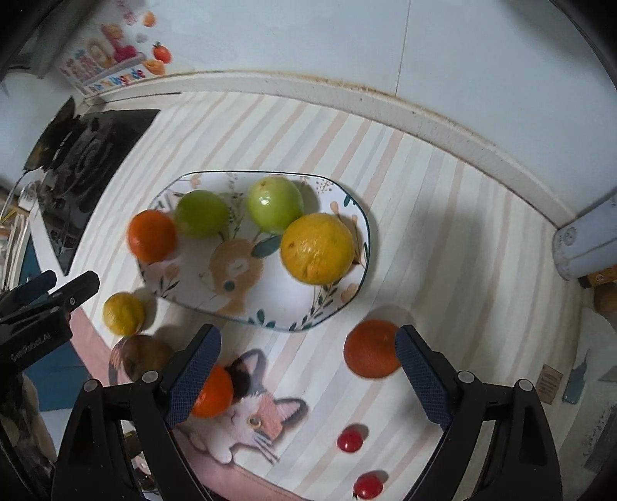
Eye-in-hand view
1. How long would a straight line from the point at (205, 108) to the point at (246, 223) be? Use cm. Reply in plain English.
They're about 26.9 centimetres apart.
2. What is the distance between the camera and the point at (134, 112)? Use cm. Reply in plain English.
Around 38.0 centimetres.
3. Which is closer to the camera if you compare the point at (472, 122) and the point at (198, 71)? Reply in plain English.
Closer: the point at (472, 122)
